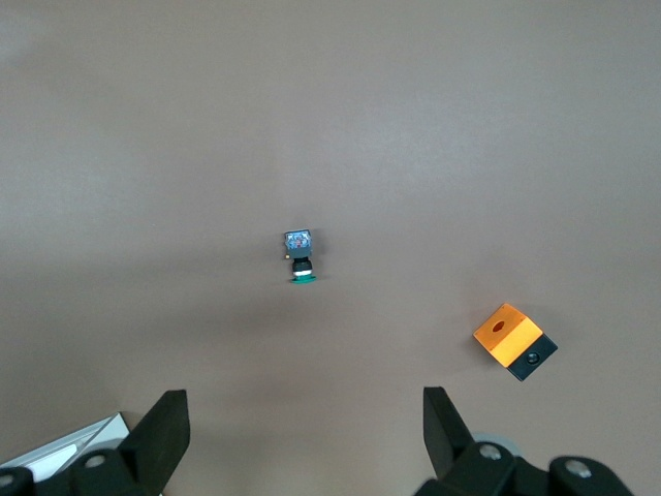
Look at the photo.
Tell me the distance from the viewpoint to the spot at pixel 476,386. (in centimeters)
63.4 centimeters

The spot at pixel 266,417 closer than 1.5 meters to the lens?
yes

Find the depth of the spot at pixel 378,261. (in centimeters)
60.8 centimeters

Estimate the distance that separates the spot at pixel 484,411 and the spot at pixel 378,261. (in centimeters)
30.1 centimeters

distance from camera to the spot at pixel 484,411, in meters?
0.640 meters

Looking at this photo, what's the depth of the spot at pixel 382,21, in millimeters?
557 millimeters

